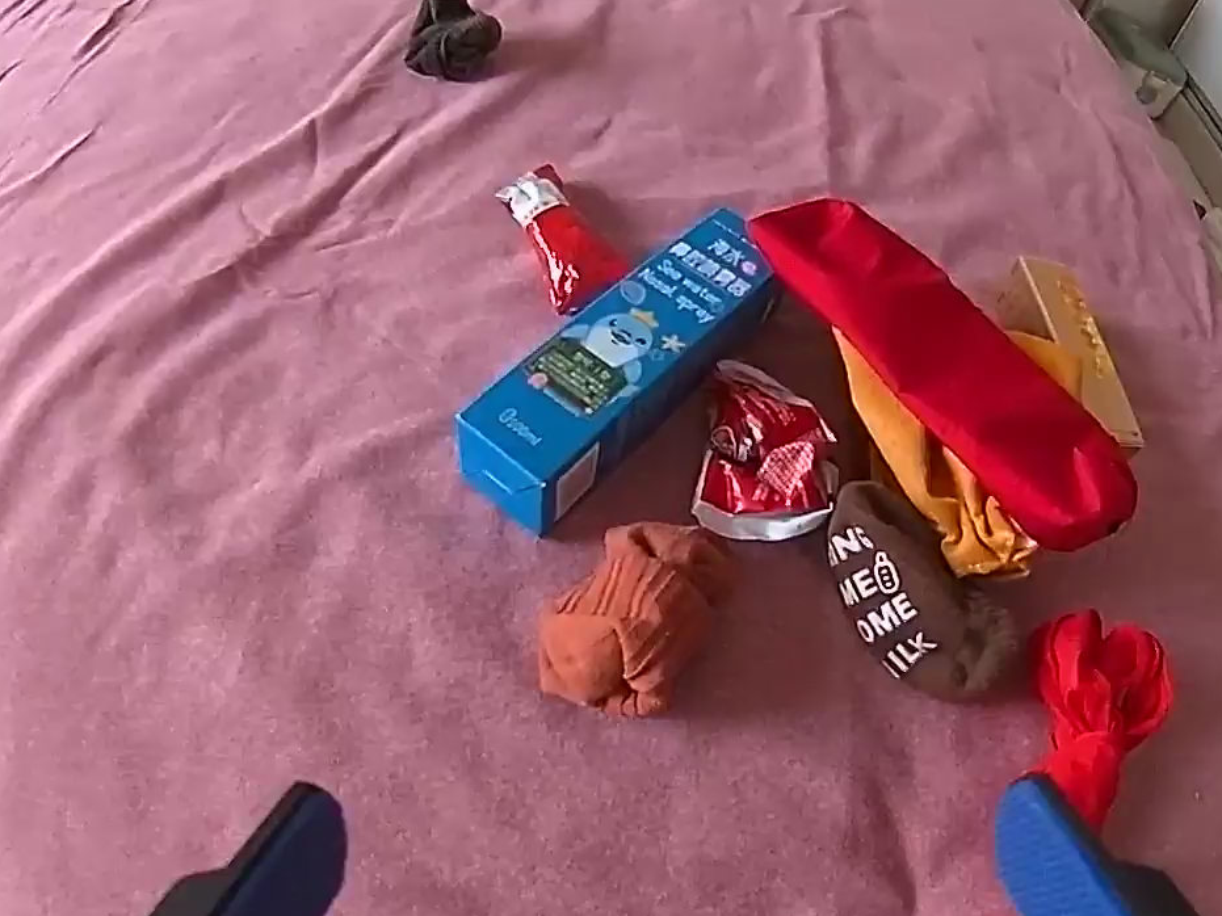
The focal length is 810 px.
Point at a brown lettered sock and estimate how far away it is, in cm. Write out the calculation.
Location: (920, 621)
Opposite edges: (834, 512), (989, 690)
Span in the image = sqrt((989 - 834)**2 + (690 - 512)**2) = 236 px
Real span ~ 9.2 cm
Depth = focal length * real span / span in the image = 810 * 9.2 / 236 = 31.6 cm
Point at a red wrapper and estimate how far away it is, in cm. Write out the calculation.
Location: (768, 479)
Opposite edges: (708, 445), (834, 464)
Span in the image = sqrt((834 - 708)**2 + (464 - 445)**2) = 127 px
Real span ~ 5.2 cm
Depth = focal length * real span / span in the image = 810 * 5.2 / 127 = 33.2 cm
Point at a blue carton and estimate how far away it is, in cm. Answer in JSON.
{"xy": [607, 378], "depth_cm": 29.9}
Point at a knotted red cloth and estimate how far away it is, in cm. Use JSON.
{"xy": [1103, 680], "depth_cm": 27.8}
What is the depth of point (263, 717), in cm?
27.1
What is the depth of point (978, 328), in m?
0.317
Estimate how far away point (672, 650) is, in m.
0.269
